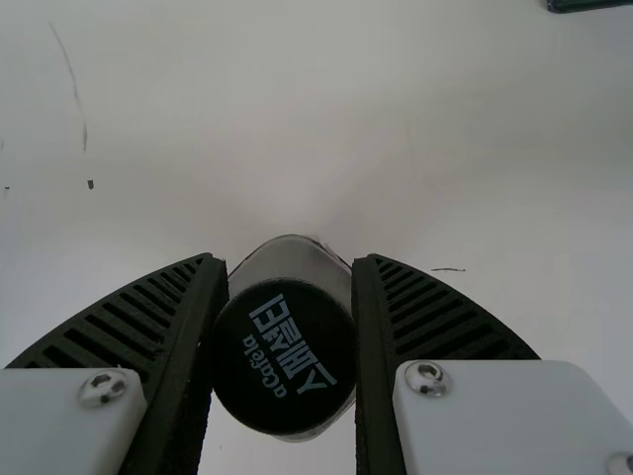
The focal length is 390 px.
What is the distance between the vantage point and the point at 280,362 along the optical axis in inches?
3.92

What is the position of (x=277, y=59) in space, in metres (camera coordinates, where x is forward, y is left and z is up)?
(0.287, 0.029, 0.128)

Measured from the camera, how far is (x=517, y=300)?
263mm

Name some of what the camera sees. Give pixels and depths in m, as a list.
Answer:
- black cap [285,356]: 0.100 m

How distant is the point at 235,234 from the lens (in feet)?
0.876

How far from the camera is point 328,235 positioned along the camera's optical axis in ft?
0.879

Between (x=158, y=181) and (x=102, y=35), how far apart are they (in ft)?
0.407

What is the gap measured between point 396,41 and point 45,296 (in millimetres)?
310

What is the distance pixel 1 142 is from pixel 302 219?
0.223 m

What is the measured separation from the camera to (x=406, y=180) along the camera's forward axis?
0.275m

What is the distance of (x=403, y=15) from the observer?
29.3 cm

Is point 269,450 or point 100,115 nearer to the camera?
point 269,450

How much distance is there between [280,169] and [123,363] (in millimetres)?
208

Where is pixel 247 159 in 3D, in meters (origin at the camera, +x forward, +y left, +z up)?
(0.275, 0.049, 0.051)

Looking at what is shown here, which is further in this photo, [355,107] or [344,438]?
[355,107]

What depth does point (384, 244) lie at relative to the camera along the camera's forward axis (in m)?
0.267

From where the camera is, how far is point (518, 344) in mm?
82
